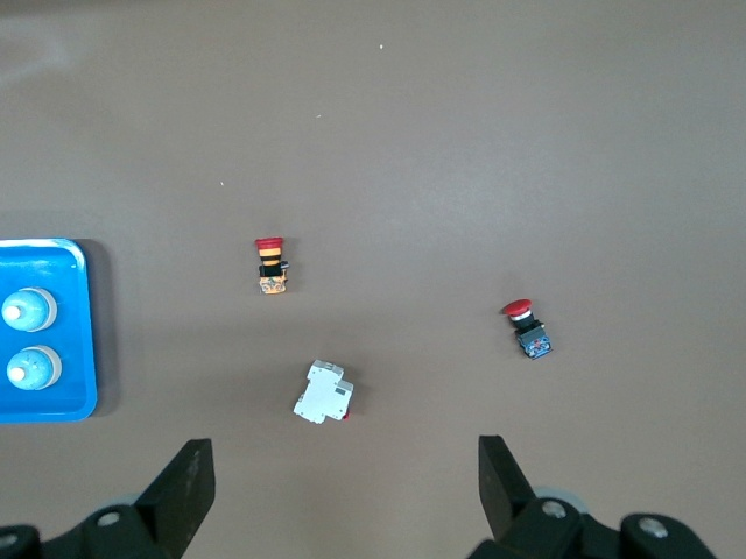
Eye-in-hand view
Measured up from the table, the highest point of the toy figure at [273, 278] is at 3.1 cm.
